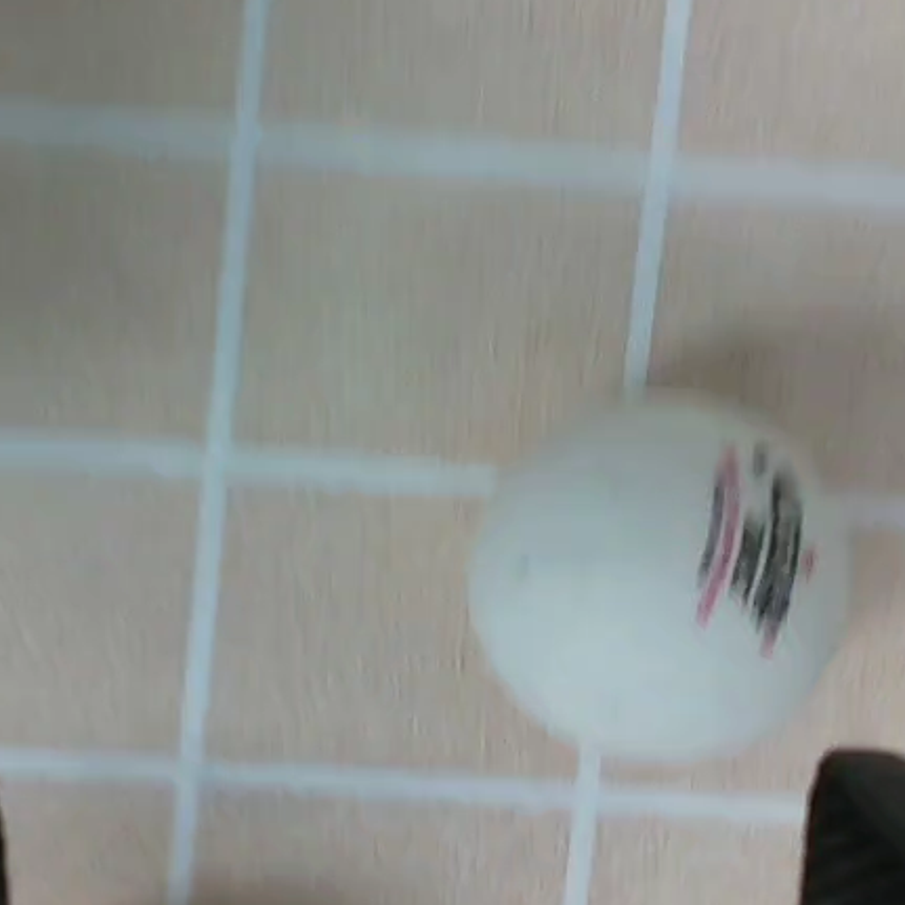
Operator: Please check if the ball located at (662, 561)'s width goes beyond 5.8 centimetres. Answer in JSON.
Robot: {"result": false}
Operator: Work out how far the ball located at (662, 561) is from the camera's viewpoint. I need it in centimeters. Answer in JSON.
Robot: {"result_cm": 18.3}
